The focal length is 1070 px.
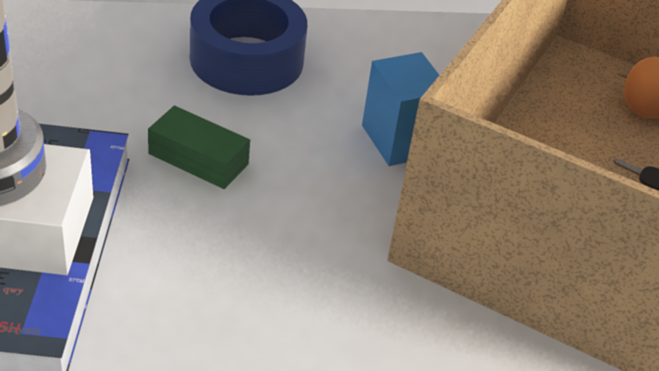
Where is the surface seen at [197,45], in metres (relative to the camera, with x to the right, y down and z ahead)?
(-0.124, -0.132, 1.008)

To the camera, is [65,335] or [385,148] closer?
[65,335]

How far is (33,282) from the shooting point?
786mm

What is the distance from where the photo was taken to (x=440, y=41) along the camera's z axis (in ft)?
3.656

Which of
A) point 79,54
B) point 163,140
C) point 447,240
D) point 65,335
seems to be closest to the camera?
point 65,335

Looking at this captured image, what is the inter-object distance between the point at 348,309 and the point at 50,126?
0.302 metres

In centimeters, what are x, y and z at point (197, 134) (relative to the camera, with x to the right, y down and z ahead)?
(-11.4, -4.4, 92.6)

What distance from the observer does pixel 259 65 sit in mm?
995

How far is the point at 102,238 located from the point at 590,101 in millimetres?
501

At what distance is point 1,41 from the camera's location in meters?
0.698

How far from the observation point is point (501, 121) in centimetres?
102.3

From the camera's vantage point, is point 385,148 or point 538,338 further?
point 385,148

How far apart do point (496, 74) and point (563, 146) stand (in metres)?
0.115

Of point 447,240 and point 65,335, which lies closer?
point 65,335

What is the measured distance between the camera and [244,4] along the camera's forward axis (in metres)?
1.058

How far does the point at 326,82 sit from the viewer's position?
3.429ft

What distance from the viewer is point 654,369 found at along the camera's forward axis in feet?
2.634

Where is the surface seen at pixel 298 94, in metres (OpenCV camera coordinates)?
(-0.030, -0.087, 1.026)

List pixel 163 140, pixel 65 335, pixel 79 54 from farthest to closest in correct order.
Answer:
pixel 79 54 → pixel 163 140 → pixel 65 335

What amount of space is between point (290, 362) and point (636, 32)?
537 mm

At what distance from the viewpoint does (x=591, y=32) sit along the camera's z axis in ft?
3.664

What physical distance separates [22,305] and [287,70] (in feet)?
1.192

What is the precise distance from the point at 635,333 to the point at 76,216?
0.424 meters
